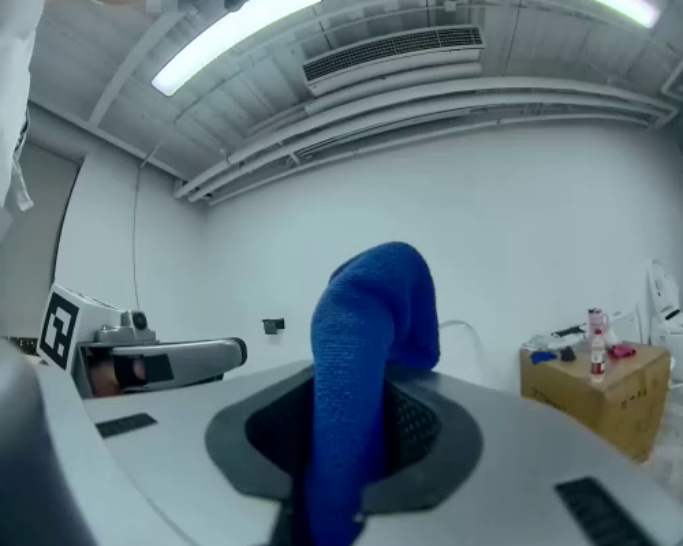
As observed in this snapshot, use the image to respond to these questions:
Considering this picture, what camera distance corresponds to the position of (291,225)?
1891 millimetres

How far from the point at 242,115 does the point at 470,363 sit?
2.68 metres

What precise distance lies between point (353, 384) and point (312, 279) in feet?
5.60

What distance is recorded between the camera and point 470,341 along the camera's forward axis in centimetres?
113.9

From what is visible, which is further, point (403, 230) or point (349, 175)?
point (349, 175)

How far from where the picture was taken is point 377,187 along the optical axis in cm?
163.9

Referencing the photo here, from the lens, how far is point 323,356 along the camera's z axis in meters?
0.08

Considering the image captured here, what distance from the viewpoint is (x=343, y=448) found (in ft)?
0.23

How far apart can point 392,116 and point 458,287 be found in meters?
1.38

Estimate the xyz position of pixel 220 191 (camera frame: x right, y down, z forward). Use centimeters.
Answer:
(-150.2, -98.5, 222.9)

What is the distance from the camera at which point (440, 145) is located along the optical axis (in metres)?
1.48

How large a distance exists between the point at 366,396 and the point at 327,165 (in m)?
2.06

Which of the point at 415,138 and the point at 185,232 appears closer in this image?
the point at 415,138

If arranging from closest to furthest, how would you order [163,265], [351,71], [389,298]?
[389,298] → [351,71] → [163,265]

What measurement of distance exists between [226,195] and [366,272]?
2649 millimetres

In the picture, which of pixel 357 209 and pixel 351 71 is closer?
pixel 351 71

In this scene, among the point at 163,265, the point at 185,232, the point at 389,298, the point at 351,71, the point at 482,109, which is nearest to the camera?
the point at 389,298

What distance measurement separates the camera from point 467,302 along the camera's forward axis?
1328mm

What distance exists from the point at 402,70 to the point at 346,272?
176.4 cm

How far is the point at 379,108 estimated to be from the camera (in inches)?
51.55

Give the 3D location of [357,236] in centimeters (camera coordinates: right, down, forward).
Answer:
(12.9, -29.6, 166.2)

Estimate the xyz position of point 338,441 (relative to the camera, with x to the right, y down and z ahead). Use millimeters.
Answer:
(-2, 70, 73)

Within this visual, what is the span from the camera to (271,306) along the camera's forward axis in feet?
6.18
